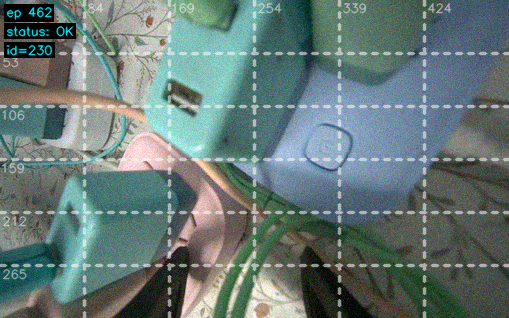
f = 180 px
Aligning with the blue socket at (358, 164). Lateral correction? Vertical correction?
About 0.042 metres to the right and 0.055 metres up.

